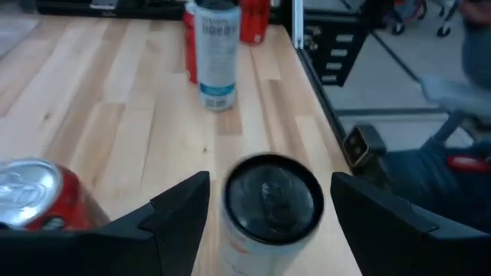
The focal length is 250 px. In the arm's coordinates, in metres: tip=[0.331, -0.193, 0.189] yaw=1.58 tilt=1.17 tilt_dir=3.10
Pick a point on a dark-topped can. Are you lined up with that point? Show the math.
Dark-topped can: at (273, 201)
Going straight down, the gripper lands at: (261, 213)
Error right in the image ≈ 0.006 m
Error up in the image ≈ 0.007 m
Image right, in the arm's axes = (cos(yaw), sin(yaw)) = (cos(1.58), sin(1.58)) = (-0.009, 1.000)
Image up, in the arm's axes = (-sin(yaw), cos(yaw)) = (-1.000, -0.009)
Move = error right × image right + error up × image up = 0.006 × (-0.009, 1.000) + 0.007 × (-1.000, -0.009) = (-0.007, 0.006) m
New position = tip + move = (0.331, -0.193) + (-0.007, 0.006) = (0.324, -0.187) m
Length of the move = √((-0.007)² + 0.006²) = 0.009 m
Lined up (within 0.02 m)? 0.009 < 0.02, so yes
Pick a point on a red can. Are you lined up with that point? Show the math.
Red can: at (31, 195)
Going straight down, the gripper lands at: (261, 213)
Error right in the image ≈ -0.139 m
Error up in the image ≈ 0.020 m
Image right, in the arm's axes = (cos(yaw), sin(yaw)) = (cos(1.58), sin(1.58)) = (-0.009, 1.000)
Image up, in the arm's axes = (-sin(yaw), cos(yaw)) = (-1.000, -0.009)
Move = error right × image right + error up × image up = -0.139 × (-0.009, 1.000) + 0.020 × (-1.000, -0.009) = (-0.019, -0.139) m
New position = tip + move = (0.331, -0.193) + (-0.019, -0.139) = (0.312, -0.332) m
Length of the move = √((-0.019)² + (-0.139)²) = 0.140 m
Lined up (within 0.02 m)? 0.140 ≥ 0.02, so no
